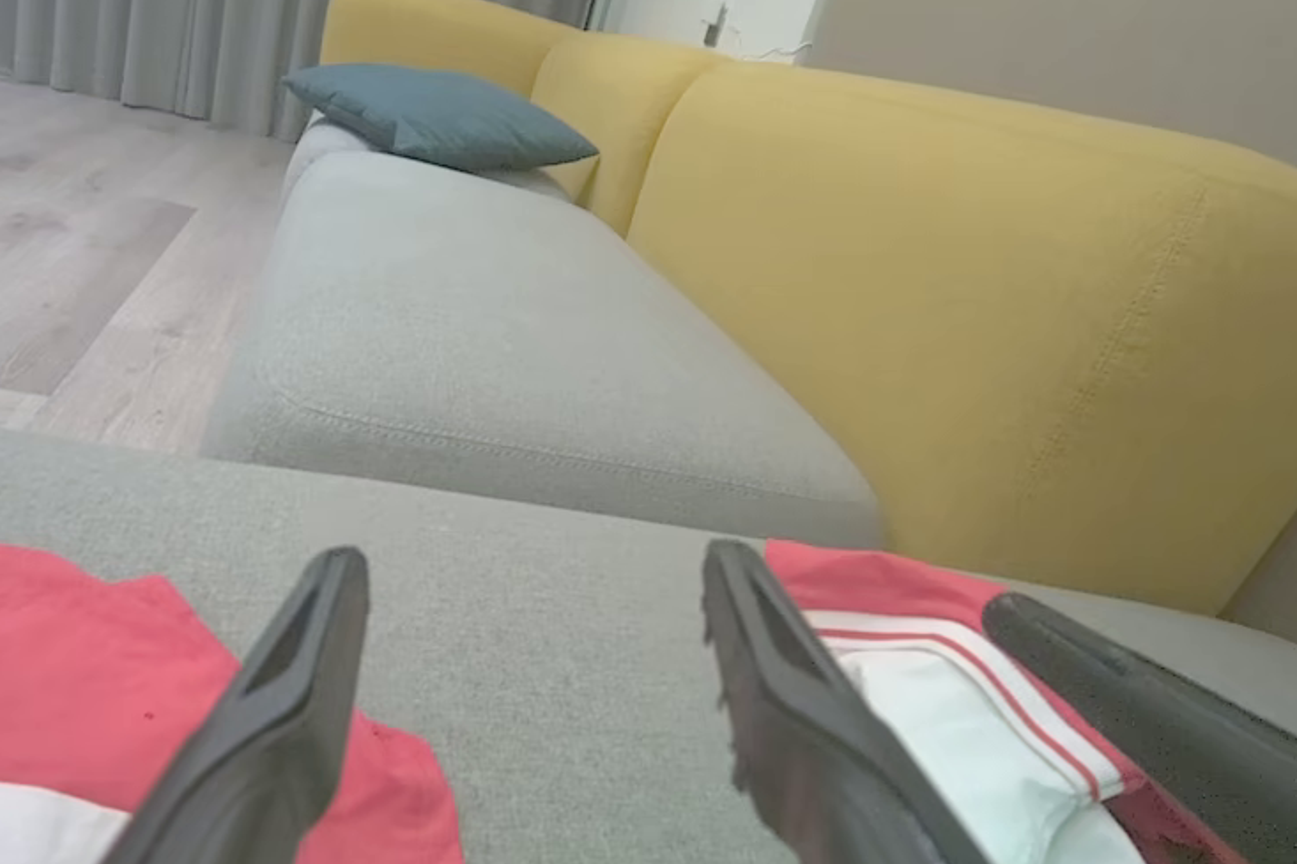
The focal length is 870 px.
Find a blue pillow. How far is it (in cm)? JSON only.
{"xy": [430, 115], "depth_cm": 159.1}
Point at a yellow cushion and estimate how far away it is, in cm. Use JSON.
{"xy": [1067, 305], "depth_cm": 65.7}
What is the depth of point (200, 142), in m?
3.018
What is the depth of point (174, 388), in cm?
130.0
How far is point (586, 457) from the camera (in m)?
0.653
